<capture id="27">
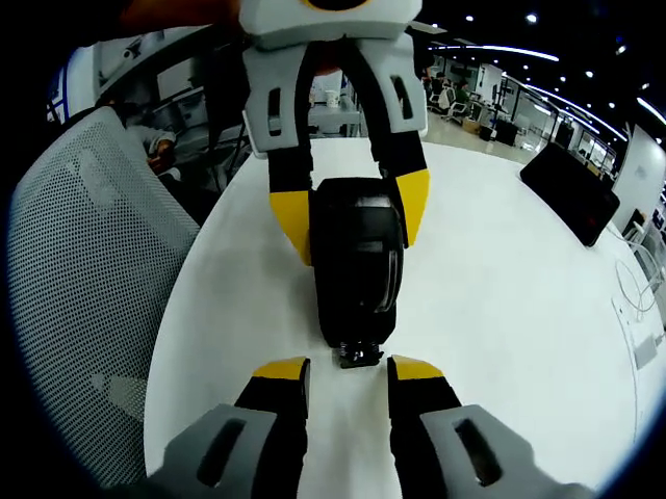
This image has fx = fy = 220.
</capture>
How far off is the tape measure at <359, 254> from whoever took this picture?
0.093 m
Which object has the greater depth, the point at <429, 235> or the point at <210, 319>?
the point at <429, 235>
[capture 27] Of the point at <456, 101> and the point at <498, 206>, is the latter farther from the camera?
no
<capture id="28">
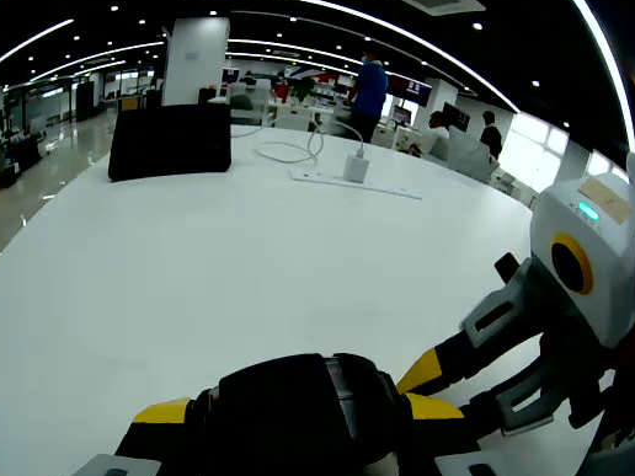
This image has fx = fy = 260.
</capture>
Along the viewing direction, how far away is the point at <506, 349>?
0.115 m
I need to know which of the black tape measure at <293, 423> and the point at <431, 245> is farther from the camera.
the point at <431, 245>
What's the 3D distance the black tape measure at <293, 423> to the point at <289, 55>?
7.163 m
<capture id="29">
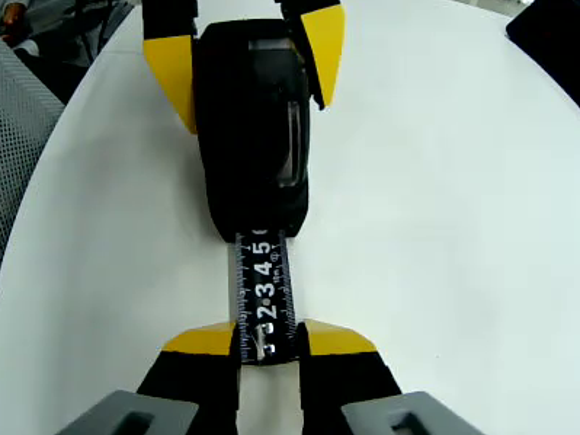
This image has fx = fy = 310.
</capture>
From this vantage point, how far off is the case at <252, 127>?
0.107 m
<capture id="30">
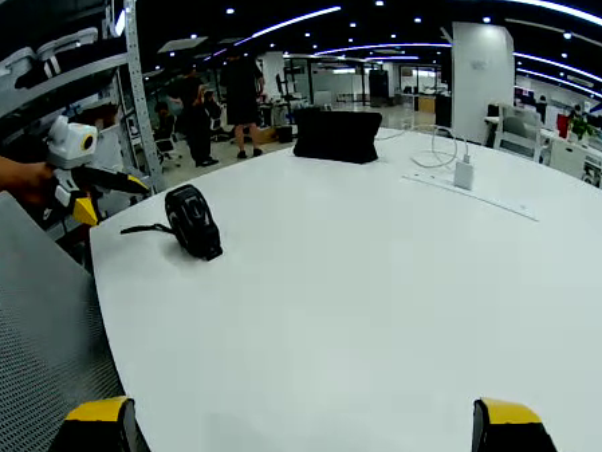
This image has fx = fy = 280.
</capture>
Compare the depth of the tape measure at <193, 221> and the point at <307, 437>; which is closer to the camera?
the point at <307, 437>
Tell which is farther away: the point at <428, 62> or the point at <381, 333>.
the point at <428, 62>
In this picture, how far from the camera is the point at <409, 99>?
5.621 m
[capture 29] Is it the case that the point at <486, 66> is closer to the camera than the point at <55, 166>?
no
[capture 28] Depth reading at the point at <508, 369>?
0.187 m
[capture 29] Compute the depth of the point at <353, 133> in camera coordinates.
0.193 m
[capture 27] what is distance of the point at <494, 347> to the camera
0.127 m
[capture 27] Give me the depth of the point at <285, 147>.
0.098 m
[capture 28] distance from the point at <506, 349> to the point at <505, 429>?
0.050 m
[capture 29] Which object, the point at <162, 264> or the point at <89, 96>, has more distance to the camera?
the point at <89, 96>
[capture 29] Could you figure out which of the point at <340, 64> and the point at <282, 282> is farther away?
the point at <340, 64>
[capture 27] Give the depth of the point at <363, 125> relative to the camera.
0.803 m
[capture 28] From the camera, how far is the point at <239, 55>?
5.208 m
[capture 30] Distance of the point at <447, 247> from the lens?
0.328 m
